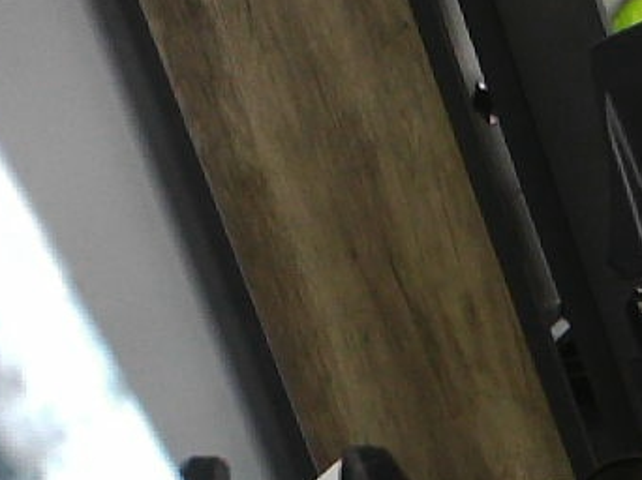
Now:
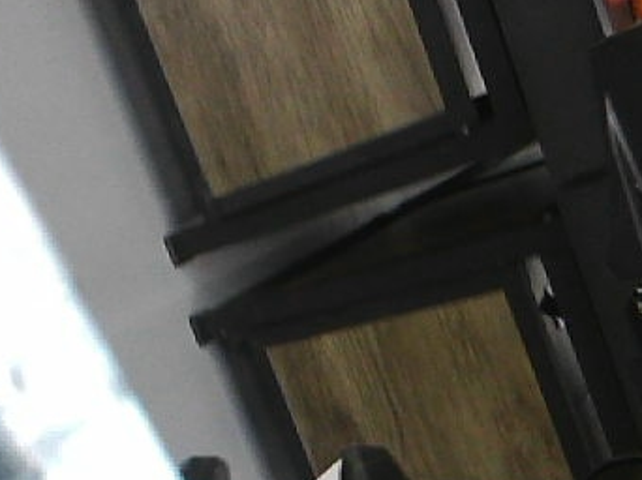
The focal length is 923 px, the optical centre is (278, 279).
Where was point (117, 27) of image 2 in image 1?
[115, 20]
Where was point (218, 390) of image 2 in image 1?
[217, 384]
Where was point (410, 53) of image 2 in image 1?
[407, 44]
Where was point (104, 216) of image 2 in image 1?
[102, 209]
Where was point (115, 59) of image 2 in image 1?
[113, 52]
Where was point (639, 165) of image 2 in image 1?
moved
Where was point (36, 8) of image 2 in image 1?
[34, 0]
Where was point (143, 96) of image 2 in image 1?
[141, 89]
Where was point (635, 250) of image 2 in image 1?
moved
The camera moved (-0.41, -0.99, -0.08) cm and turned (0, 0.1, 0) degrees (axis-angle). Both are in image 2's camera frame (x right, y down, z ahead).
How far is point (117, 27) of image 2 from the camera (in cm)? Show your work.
Same point in image 1: (115, 20)
Lens distortion: small
Without the rotation = (115, 20) rotated by (0, -0.1, 0) degrees = (113, 20)
Parallax in y = 20 − 27 = -7 px, too small to triangulate
Estimated depth ≈ 139.8 cm
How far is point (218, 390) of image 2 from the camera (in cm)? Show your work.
Same point in image 1: (217, 384)
Lens distortion: small
Without the rotation = (217, 384) rotated by (0, -0.1, 0) degrees = (215, 384)
Parallax in y = 384 − 390 = -6 px, too small to triangulate
Estimated depth ≈ 140.9 cm
